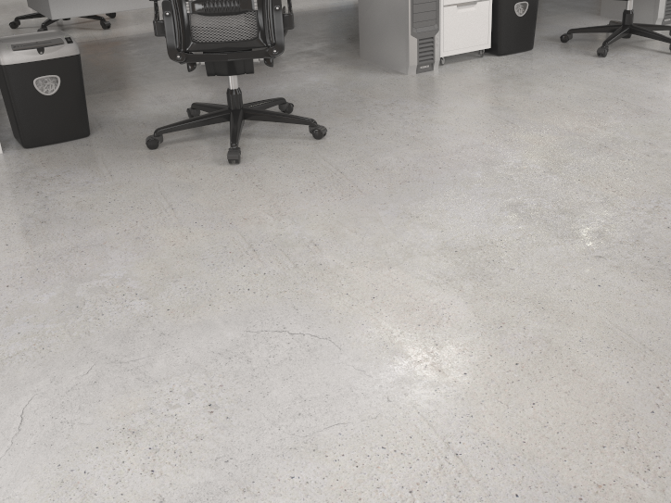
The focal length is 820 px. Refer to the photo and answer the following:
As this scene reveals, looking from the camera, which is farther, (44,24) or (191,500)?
(44,24)

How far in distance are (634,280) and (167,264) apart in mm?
1452

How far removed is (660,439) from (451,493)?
0.49 metres

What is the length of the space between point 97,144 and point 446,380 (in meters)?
2.37

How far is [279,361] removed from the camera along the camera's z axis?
2126 mm

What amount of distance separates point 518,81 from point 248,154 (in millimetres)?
1713

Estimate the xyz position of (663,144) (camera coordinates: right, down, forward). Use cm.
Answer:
(141, -46, 345)

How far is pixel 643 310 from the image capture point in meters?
2.25

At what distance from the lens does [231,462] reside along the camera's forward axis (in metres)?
1.79

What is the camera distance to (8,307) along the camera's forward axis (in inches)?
97.0

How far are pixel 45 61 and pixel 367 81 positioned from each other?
1.73 m

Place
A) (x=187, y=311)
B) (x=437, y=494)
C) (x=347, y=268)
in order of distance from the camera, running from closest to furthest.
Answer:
(x=437, y=494)
(x=187, y=311)
(x=347, y=268)

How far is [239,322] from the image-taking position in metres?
2.31

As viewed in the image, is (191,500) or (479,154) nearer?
(191,500)

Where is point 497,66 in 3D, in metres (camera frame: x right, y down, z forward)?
(0.95, -1.09, 4.78)

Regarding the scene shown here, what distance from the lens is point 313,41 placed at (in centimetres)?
558

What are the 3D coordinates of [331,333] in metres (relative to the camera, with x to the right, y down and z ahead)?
(-0.01, 0.22, 2.24)

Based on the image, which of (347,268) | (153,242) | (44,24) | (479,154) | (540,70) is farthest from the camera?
(44,24)

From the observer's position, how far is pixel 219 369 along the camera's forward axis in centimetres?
211

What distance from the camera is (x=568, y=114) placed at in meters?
3.89

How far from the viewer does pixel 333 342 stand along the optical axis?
2196 millimetres

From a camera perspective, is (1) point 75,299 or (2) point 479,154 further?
(2) point 479,154

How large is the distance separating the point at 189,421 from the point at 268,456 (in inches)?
9.2
